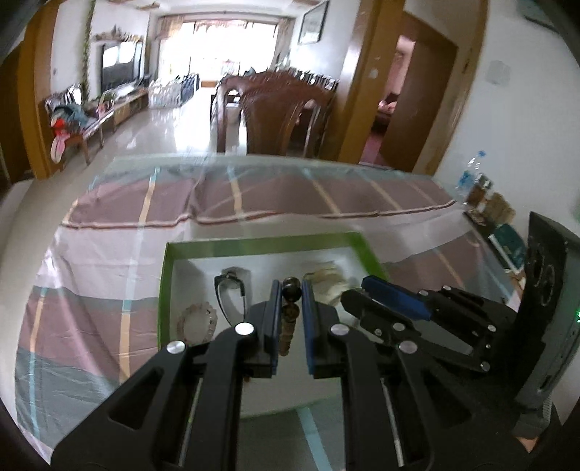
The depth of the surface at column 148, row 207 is 15 inches.
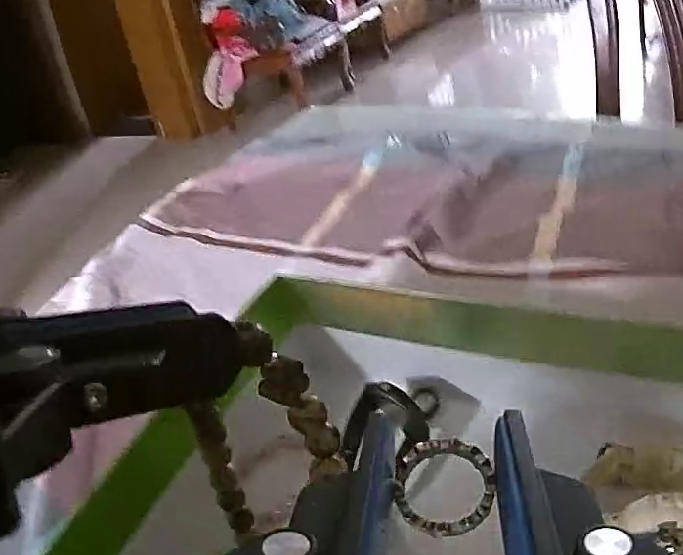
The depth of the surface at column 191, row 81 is 124 inches.
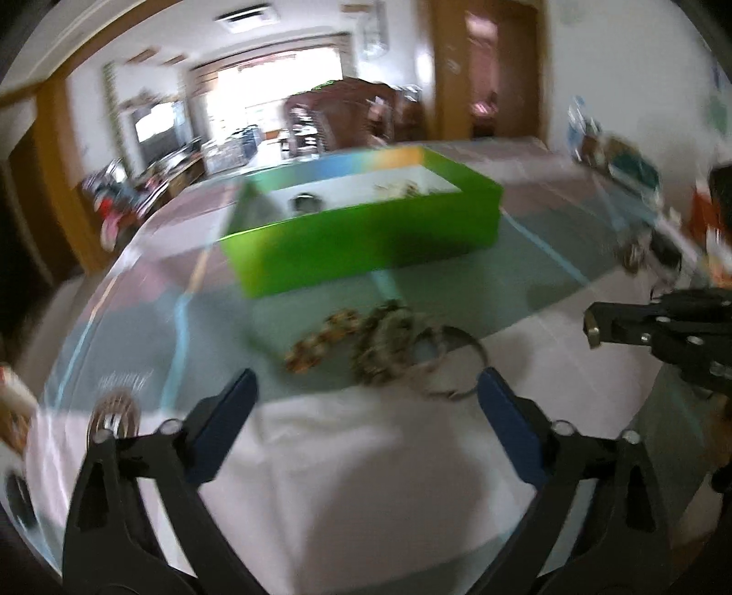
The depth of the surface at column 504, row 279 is 10 inches.
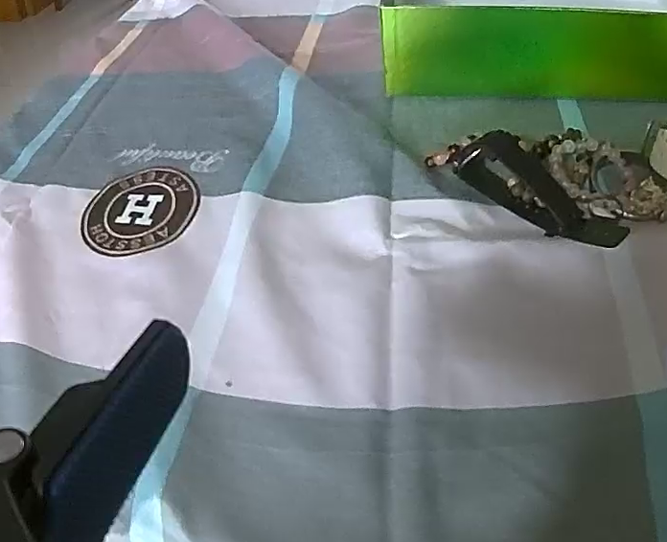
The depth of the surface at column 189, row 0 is 23 inches.
